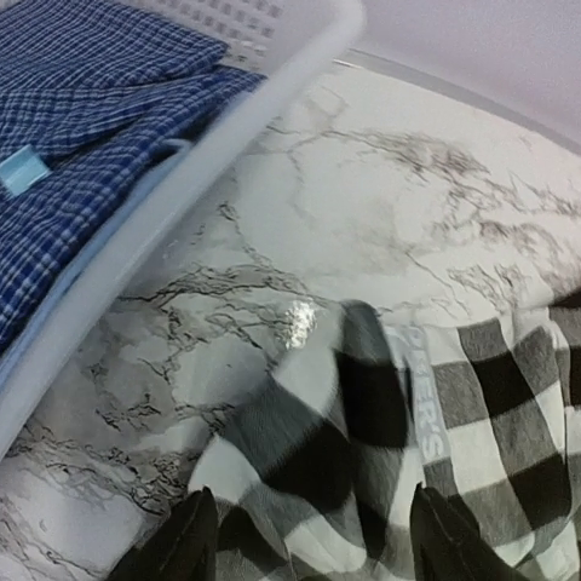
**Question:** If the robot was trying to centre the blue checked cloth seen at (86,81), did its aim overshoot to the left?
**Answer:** no

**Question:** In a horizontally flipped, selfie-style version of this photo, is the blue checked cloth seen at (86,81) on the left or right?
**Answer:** right

